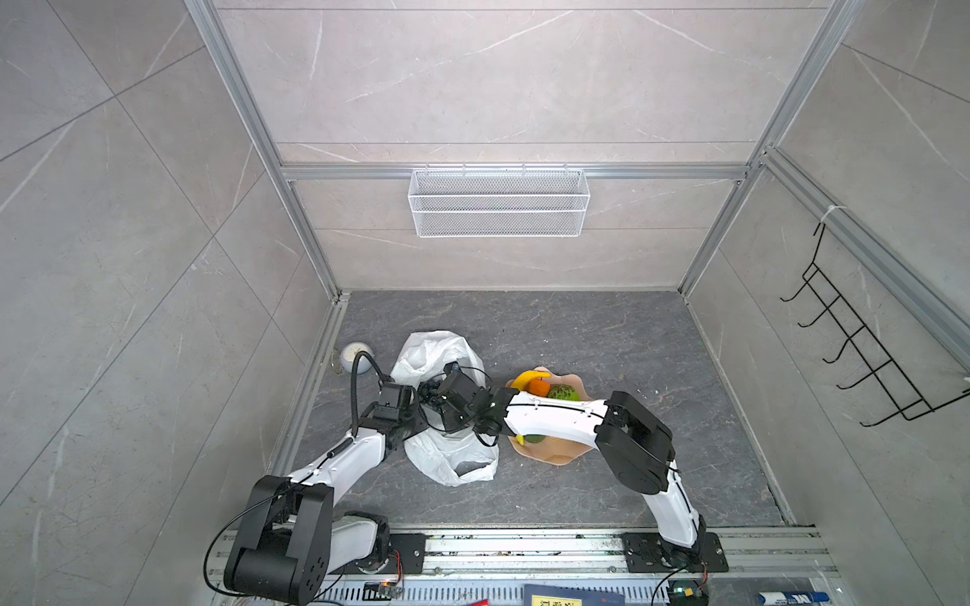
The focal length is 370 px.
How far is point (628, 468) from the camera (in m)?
0.510
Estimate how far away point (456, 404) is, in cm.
71.0
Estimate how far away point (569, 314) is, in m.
1.170
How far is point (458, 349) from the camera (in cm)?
93.2
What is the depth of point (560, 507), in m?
0.811
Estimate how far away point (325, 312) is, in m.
1.246
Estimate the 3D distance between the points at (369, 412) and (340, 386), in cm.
34.7
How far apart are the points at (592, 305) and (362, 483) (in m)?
0.827
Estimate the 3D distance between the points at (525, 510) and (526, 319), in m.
0.549
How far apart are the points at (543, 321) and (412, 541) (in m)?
0.684
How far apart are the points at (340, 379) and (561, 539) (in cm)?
68.7
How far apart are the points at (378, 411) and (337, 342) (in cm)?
47.3
